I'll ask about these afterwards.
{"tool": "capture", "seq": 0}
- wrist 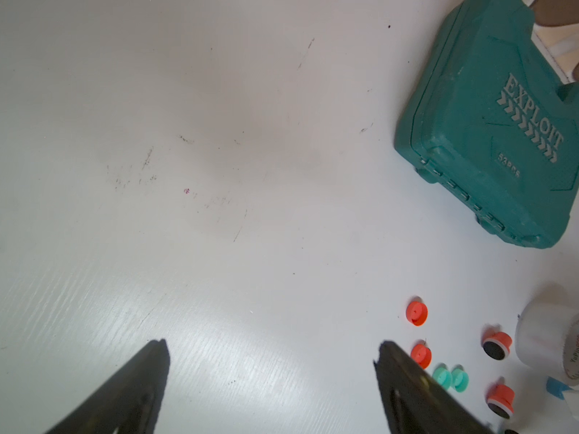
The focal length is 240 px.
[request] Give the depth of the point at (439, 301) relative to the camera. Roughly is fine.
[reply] 13 in
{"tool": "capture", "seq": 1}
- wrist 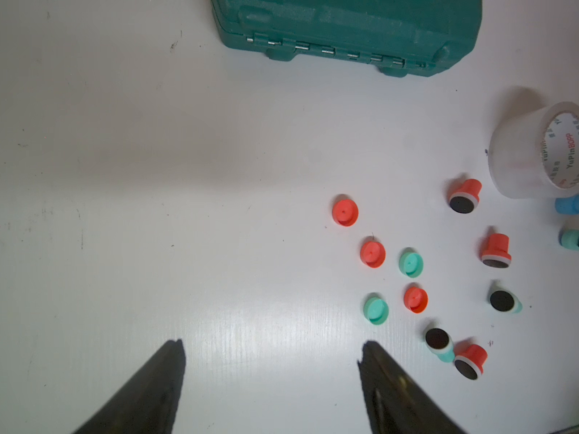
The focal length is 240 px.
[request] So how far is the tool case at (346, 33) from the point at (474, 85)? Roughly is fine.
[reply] 8 in
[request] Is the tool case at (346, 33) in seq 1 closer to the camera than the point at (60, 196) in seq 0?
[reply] no
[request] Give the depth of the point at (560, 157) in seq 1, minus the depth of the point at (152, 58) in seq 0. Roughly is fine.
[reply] 5 in
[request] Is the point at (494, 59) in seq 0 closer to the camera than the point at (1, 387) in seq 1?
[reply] no
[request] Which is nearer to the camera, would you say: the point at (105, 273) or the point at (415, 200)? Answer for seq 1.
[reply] the point at (105, 273)
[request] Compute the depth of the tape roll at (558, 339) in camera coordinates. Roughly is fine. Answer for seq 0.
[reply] 14 in
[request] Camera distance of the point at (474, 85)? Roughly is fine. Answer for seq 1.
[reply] 12 in
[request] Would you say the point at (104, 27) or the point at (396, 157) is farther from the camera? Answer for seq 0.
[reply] the point at (396, 157)
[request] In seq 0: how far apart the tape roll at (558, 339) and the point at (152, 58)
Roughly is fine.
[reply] 22 in
